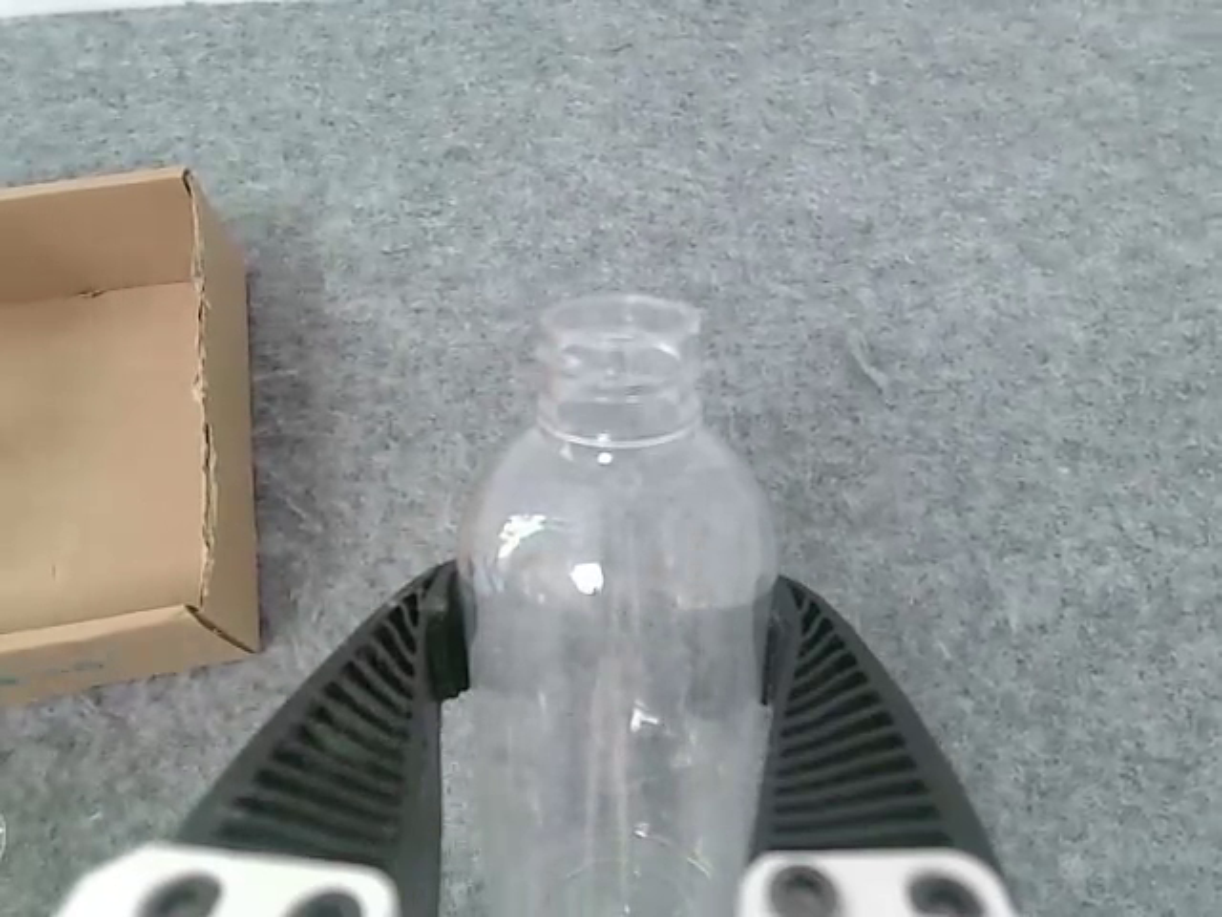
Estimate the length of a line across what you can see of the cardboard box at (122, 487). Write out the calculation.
Actual size ≈ 16.0 cm
Edges: (110, 177), (130, 677)
Apparent size = √((130 - 110)² + (677 - 177)²) = 500 px
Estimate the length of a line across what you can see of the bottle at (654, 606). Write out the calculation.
Actual size ≈ 4.4 cm
Edges: (466, 606), (768, 606)
Apparent size = 768 - 466 = 302 px
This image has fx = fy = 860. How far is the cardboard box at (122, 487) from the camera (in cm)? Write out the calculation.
Distance from the camera = focal length · actual size / apparent size = 860 · 16.0 / 500 = 27.5 cm
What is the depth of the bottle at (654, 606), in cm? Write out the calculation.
Distance from the camera = focal length · actual size / apparent size = 860 · 4.4 / 302 = 12.5 cm
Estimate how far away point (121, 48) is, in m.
0.378
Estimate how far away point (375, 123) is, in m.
0.360
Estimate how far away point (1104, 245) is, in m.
0.336
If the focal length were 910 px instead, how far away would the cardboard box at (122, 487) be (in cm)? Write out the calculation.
Distance from the camera = focal length · actual size / apparent size = 910 · 16.0 / 500 = 29.1 cm
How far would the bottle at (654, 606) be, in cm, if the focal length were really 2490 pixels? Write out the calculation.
Distance from the camera = focal length · actual size / apparent size = 2490 · 4.4 / 302 = 36.3 cm
